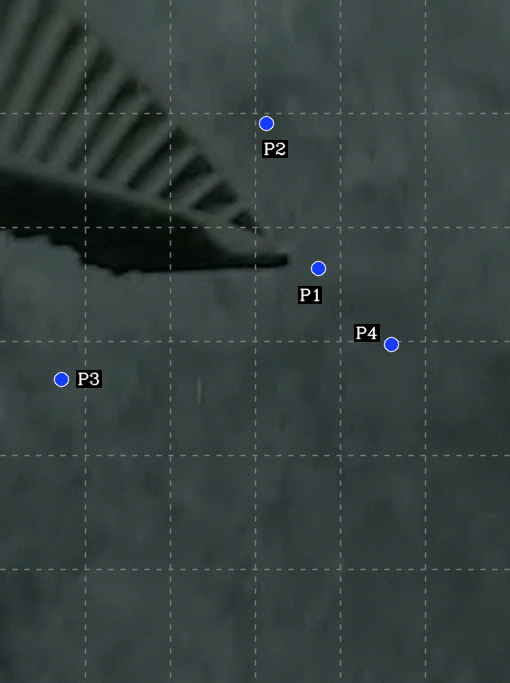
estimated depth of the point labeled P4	8.9 in
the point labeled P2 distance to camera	9.0 in
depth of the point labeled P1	8.9 in
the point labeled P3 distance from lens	8.9 in
